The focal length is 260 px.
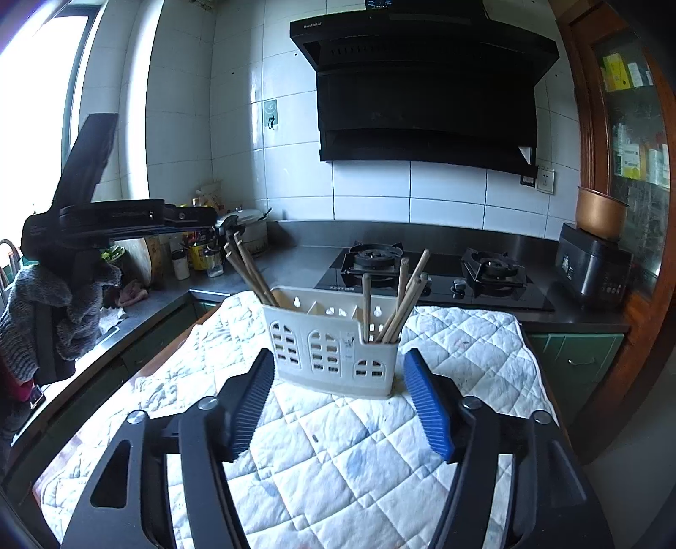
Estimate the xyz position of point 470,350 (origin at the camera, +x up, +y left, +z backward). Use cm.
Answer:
(-12.1, -25.7, -44.6)

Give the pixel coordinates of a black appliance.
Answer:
[592,270]

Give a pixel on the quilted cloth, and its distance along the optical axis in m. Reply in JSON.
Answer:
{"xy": [359, 456], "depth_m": 0.275}

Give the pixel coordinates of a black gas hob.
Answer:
[431,275]

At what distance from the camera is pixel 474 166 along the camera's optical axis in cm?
81.9

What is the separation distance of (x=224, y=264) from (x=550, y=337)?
1186 millimetres

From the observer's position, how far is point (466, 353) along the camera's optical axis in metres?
0.440

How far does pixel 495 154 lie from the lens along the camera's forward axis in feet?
2.530

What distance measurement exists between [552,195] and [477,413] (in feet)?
4.091

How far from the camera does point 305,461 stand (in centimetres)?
27.1

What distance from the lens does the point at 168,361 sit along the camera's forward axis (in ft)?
1.445

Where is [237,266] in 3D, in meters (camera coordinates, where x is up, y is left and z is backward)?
(0.026, 0.121, -0.302)

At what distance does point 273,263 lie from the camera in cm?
98.9

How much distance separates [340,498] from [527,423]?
0.838 feet

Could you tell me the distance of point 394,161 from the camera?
95.7cm

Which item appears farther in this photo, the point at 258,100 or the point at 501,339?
the point at 258,100

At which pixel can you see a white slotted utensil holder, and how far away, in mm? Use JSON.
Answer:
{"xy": [334, 342], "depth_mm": 333}

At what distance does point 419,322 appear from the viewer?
54.2cm

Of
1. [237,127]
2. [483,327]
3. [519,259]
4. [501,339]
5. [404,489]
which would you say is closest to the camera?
[404,489]

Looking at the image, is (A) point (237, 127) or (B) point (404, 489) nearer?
(B) point (404, 489)

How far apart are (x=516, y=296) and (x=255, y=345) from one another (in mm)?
744
